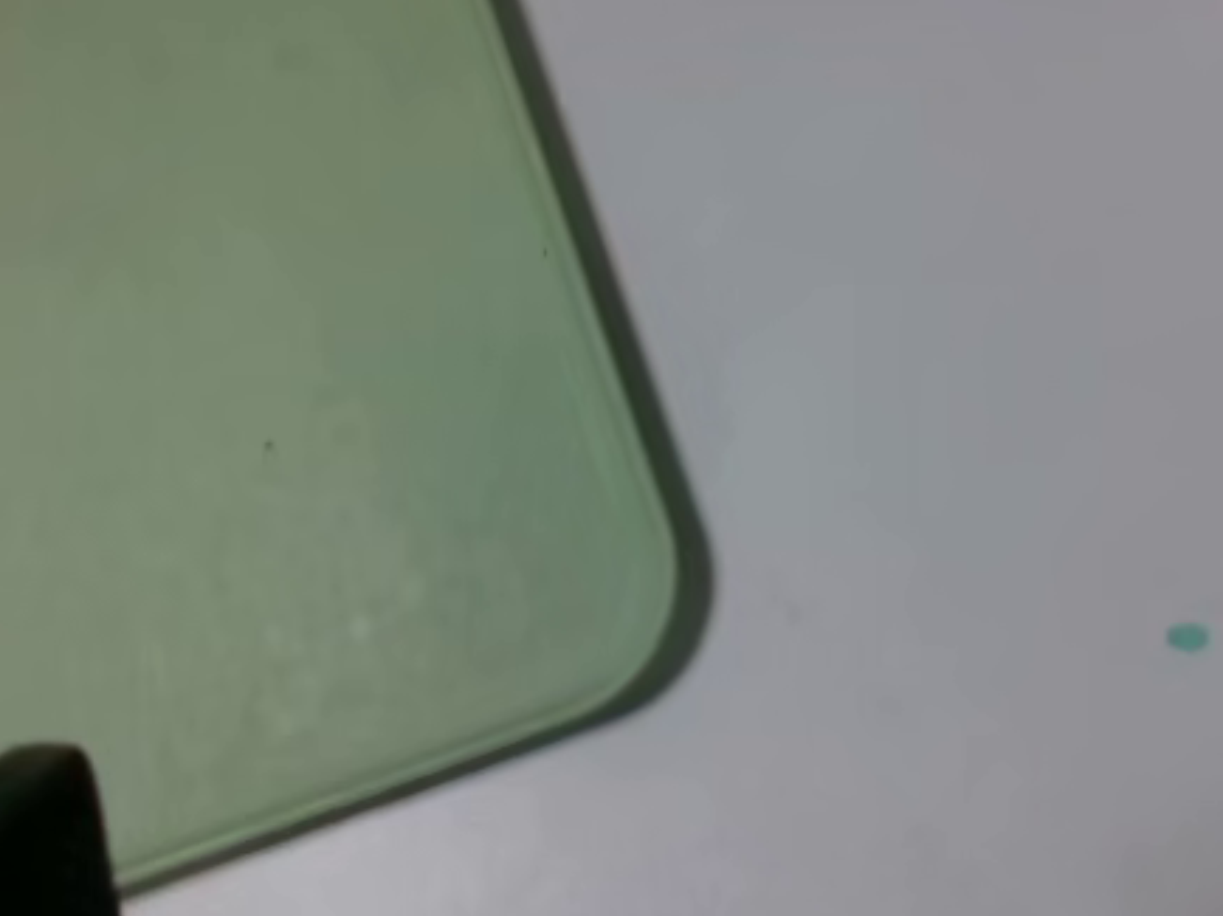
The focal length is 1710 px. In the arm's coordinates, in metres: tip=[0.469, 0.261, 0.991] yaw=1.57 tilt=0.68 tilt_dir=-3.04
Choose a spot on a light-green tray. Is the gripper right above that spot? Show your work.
Light-green tray: pixel (178, 308)
Where the gripper would land: (868, 893)
Error right in the picture: about -0.161 m
Error up in the picture: about 0.135 m
Picture right, in the arm's axes = (cos(yaw), sin(yaw)) = (cos(1.57), sin(1.57)) = (0.001, 1.000)
Picture up, in the arm's axes = (-sin(yaw), cos(yaw)) = (-1.000, 0.001)
Move = error right * picture right + error up * picture up = -0.161 * (0.001, 1.000) + 0.135 * (-1.000, 0.001) = (-0.135, -0.161) m
Goal = tip + move = (0.469, 0.261) + (-0.135, -0.161) = (0.334, 0.100) m
Distance to move = sqrt((-0.135)^2 + (-0.161)^2) = 0.210 m
Lined up (within 0.02 m)? 0.210 >= 0.02, so no
